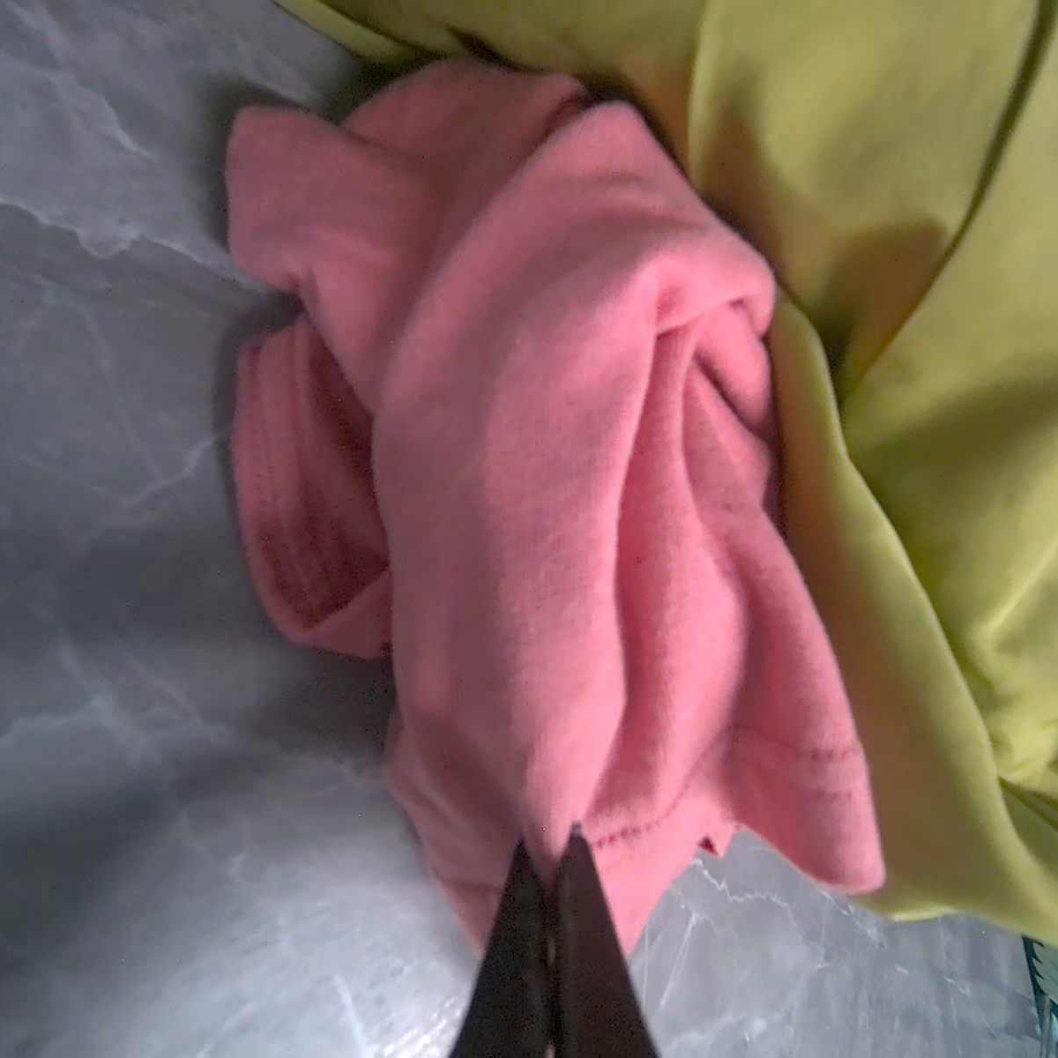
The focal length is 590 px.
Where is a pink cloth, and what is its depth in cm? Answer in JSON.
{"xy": [524, 459], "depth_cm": 8.2}
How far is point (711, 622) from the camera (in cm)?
9.1
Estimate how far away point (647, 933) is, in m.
0.18
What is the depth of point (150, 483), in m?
0.10
